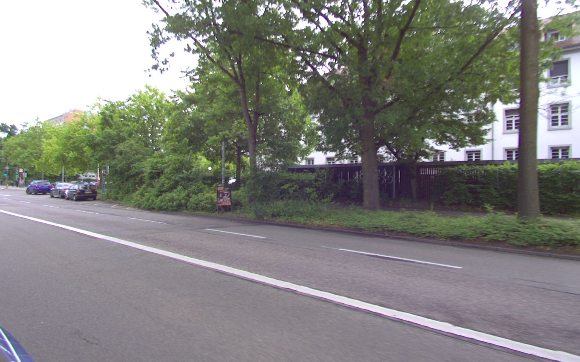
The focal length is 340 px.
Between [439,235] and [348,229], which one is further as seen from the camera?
[348,229]

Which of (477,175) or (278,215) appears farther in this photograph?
(477,175)

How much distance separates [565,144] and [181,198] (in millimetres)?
27979

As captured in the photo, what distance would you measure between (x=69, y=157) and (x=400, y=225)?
4316 cm

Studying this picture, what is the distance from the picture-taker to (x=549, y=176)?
1516 cm

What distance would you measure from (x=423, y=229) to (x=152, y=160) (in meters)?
21.5

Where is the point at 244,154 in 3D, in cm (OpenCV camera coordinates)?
(-408, -227, 3041)

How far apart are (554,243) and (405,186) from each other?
1327cm

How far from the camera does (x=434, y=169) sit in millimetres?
20118

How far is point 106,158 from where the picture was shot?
90.3 ft

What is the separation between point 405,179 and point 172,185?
1378cm

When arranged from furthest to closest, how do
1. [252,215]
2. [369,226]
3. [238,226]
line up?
[252,215]
[238,226]
[369,226]

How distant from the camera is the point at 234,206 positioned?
1699cm

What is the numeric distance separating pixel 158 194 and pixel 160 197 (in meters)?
0.24

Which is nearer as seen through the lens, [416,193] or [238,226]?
[238,226]

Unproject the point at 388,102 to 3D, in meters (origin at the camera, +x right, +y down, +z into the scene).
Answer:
(3.70, -2.88, 13.05)

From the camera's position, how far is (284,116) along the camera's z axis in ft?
85.9

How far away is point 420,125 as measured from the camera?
12.0 metres

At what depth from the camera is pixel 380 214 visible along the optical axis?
11.8 m

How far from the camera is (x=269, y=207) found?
1397 cm

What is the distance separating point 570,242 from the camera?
7.93 m

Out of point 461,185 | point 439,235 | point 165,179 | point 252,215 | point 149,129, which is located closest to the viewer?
point 439,235

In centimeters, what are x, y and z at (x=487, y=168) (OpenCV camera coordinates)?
(943, -58, 1679)
